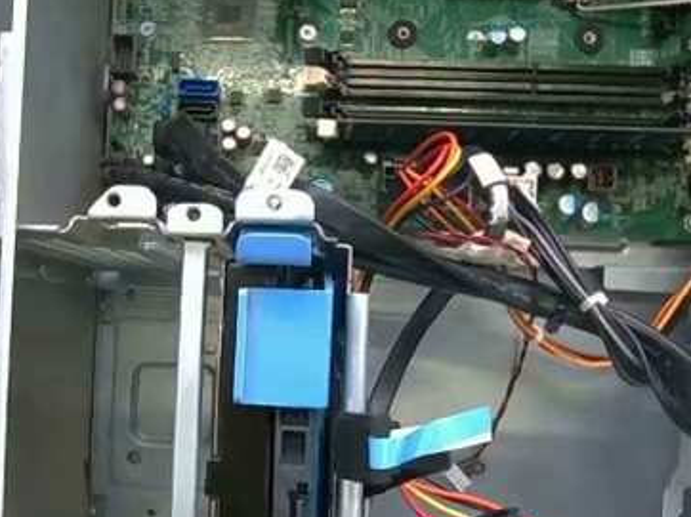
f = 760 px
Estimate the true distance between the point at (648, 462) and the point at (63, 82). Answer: 27.7 centimetres
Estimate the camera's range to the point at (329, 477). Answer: 17.5 centimetres
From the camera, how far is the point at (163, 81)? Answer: 31.3 centimetres
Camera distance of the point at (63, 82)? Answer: 24.6 centimetres
